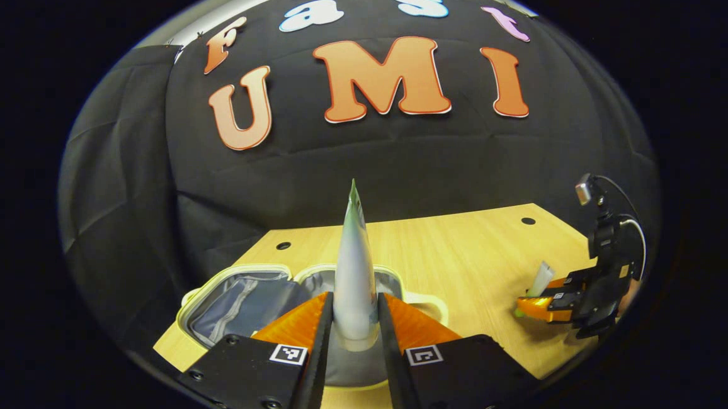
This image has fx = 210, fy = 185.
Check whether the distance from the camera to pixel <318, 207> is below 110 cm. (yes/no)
Yes
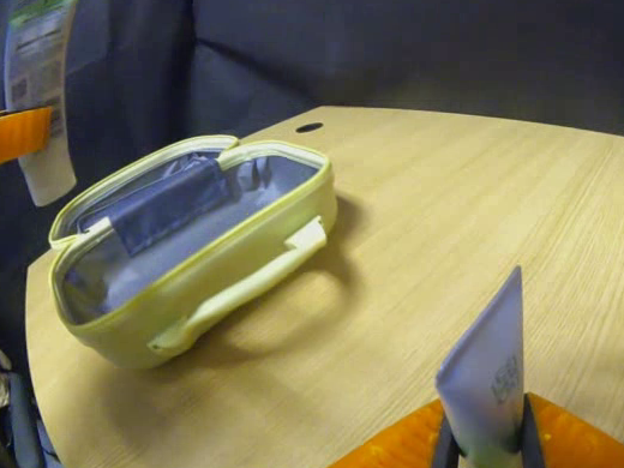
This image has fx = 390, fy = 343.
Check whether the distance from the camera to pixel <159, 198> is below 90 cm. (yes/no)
Yes
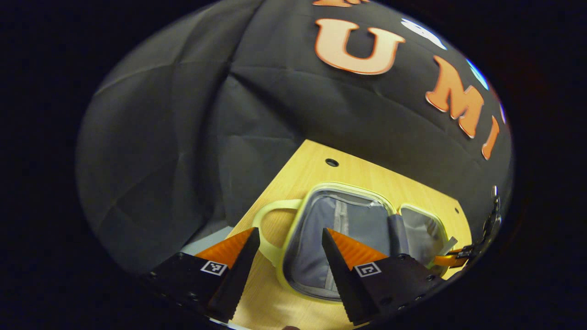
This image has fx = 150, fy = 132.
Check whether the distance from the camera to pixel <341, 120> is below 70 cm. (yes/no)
Yes
